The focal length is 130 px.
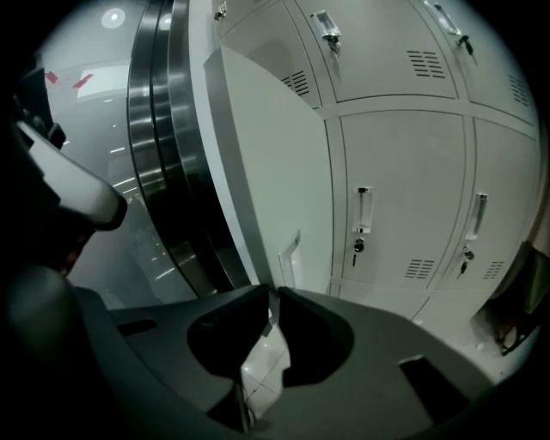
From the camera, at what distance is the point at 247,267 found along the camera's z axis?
498 millimetres

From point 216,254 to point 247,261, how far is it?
14.9cm

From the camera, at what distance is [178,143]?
255mm

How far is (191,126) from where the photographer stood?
274 millimetres

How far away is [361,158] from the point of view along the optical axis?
0.22m

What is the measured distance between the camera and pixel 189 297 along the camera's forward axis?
49.8cm

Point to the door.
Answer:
(275, 163)

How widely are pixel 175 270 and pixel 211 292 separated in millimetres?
230

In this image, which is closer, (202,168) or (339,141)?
(339,141)

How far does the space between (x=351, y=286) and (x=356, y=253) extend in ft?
0.43

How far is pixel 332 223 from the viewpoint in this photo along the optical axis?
0.30 meters

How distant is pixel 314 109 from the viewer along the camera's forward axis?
220mm

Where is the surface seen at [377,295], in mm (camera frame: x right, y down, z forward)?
(312, 232, 299)

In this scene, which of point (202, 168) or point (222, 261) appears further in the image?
point (222, 261)

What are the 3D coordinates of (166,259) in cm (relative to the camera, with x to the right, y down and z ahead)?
(-43.8, 16.5, 42.0)

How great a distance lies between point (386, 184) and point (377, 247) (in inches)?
5.93

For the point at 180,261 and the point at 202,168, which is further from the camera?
the point at 180,261

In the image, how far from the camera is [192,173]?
300mm
